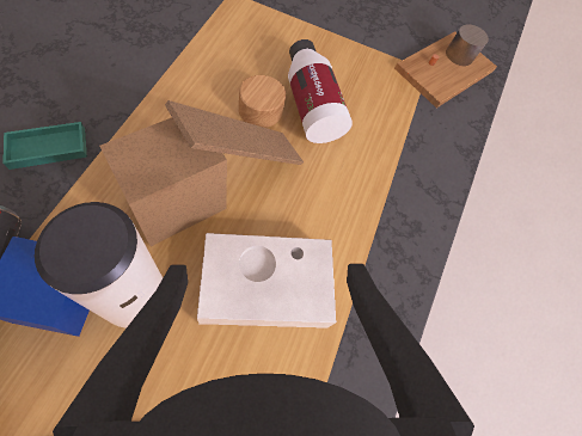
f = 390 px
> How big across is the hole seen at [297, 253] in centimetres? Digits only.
1
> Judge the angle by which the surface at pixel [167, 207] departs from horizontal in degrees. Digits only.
90
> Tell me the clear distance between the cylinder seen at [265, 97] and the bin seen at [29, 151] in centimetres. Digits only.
16
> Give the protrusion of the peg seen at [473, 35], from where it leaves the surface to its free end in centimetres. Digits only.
3
